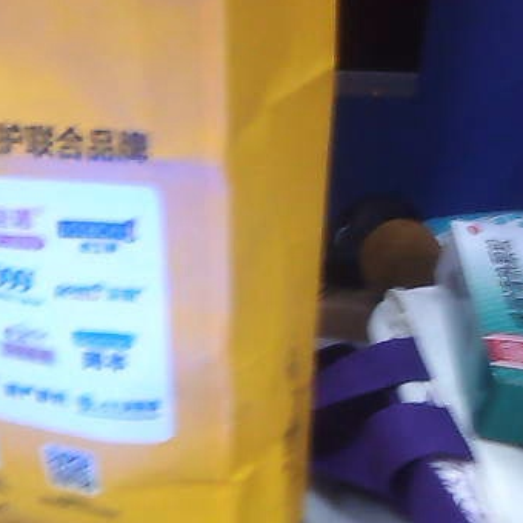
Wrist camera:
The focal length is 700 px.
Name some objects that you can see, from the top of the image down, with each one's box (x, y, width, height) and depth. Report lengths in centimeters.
- brown round object: [360, 220, 80, 71], 46.4 cm
- purple strap: [314, 338, 115, 71], 36.6 cm

